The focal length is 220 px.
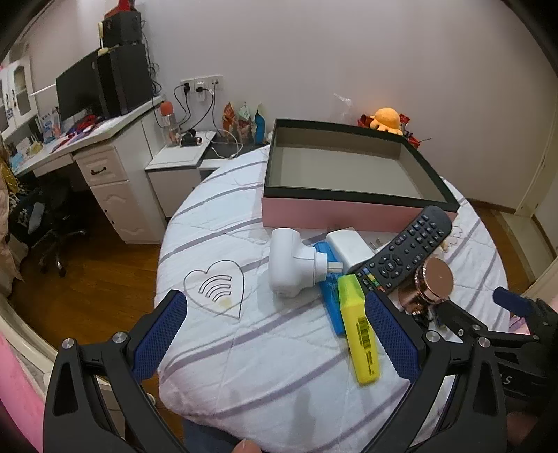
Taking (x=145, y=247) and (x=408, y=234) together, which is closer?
(x=408, y=234)

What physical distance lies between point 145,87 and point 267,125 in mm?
746

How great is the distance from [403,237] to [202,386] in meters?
0.248

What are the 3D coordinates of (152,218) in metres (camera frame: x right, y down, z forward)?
(-0.670, -0.059, 1.057)

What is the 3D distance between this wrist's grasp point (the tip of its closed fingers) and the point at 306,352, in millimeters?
87

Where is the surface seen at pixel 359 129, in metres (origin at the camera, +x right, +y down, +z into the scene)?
(0.176, -0.206, 0.386)

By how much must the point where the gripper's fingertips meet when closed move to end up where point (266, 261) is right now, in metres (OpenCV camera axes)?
(-0.008, 0.001, 0.104)

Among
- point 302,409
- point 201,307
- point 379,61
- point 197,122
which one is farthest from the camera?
point 197,122

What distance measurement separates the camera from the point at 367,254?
0.717ft

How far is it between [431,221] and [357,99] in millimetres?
1106

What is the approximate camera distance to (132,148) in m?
0.803

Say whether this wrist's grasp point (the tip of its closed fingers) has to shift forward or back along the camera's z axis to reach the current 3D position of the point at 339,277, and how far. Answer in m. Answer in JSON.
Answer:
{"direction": "forward", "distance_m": 0.060}

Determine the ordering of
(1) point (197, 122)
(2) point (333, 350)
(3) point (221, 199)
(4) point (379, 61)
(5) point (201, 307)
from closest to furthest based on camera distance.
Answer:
1. (2) point (333, 350)
2. (5) point (201, 307)
3. (3) point (221, 199)
4. (4) point (379, 61)
5. (1) point (197, 122)

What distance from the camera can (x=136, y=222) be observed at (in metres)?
1.005

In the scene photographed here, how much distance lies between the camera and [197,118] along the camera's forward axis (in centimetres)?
110.1

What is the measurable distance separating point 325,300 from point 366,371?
82mm

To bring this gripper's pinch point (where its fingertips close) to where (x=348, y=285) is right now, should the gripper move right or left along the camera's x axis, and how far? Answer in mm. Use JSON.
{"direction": "right", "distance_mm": 68}

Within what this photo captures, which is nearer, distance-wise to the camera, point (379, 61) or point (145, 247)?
point (379, 61)

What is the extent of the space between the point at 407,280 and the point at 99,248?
163.3cm

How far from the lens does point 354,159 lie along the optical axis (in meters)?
0.389

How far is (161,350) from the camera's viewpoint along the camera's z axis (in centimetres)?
7.4

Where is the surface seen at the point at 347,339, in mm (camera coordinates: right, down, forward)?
(65, 97, 163)

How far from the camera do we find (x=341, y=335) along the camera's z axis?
0.579ft

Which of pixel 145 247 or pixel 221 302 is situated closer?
pixel 221 302

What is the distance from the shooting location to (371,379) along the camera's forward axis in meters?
0.135

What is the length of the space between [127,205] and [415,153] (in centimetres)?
117.8

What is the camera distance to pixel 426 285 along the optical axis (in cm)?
15.8
